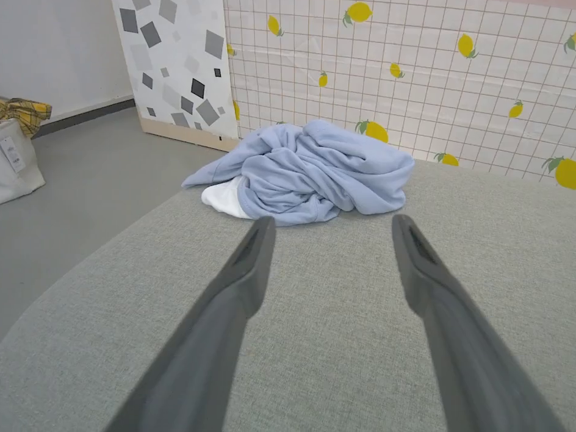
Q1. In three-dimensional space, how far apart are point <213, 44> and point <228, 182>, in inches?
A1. The 3D distance between point <213, 44> and point <228, 182> comes to 35.8 in.

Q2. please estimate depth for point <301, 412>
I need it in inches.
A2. In camera coordinates, point <301, 412> has a depth of 7.8 in.

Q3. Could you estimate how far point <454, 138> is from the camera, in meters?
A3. The distance between the lens and point <454, 138> is 0.882 m.

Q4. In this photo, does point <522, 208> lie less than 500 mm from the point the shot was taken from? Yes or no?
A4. Yes

